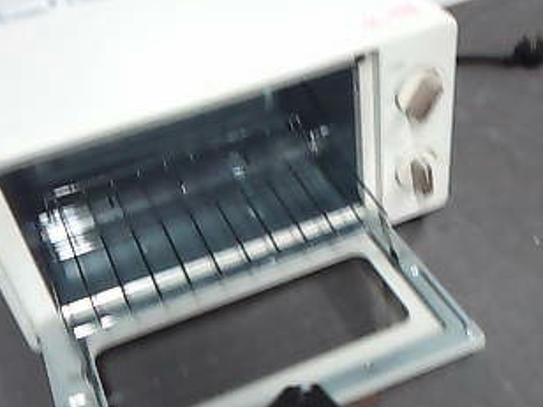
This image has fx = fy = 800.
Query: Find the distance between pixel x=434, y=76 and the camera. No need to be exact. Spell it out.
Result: Twenty-three inches
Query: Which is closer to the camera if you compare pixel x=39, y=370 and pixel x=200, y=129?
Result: Pixel x=39, y=370
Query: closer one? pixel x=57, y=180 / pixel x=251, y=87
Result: Pixel x=251, y=87
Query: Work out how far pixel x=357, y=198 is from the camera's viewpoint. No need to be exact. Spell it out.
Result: Twenty-seven inches
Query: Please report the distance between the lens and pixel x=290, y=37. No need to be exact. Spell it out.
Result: Twenty-three inches
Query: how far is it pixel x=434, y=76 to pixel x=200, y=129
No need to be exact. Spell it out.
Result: Ten inches
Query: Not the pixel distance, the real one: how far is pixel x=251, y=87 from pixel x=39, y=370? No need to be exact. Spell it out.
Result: Eleven inches
